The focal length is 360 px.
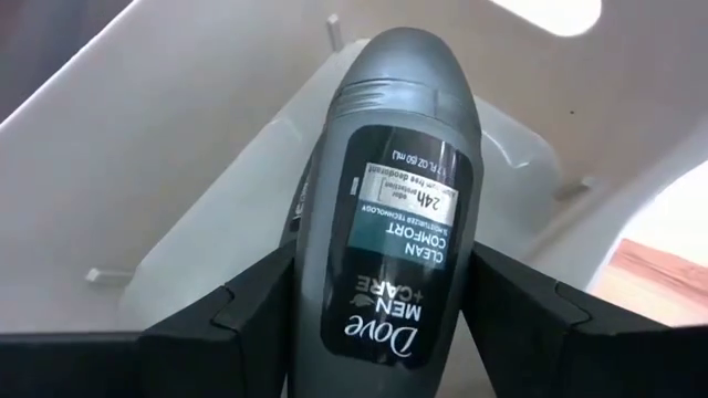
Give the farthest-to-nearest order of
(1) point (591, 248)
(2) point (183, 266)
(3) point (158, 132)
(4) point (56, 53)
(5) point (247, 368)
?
(4) point (56, 53), (2) point (183, 266), (3) point (158, 132), (1) point (591, 248), (5) point (247, 368)

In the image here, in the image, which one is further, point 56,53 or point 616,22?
point 56,53

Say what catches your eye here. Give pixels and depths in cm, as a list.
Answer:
- dark grey oval bottle (389,210): 7.8 cm
- pale grey tray (165,189): 14.3 cm

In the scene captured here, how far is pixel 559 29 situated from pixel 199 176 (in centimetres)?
14.4

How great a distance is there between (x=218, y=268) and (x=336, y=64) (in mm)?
107

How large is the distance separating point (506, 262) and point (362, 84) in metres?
0.055

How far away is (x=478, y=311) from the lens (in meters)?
0.090

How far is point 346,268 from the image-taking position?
0.252ft

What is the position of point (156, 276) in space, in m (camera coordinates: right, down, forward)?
(-0.083, 0.034, 0.153)

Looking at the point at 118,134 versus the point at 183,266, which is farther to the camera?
the point at 183,266

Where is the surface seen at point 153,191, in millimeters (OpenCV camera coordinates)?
(-76, -2, 138)

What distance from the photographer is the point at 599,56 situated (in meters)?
0.107

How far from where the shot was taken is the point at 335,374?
7.7cm

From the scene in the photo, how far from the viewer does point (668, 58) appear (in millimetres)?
92

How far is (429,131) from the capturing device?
81 mm

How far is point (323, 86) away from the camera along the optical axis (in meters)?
0.169

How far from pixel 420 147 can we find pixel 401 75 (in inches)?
0.75

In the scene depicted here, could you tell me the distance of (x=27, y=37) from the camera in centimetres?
19.8
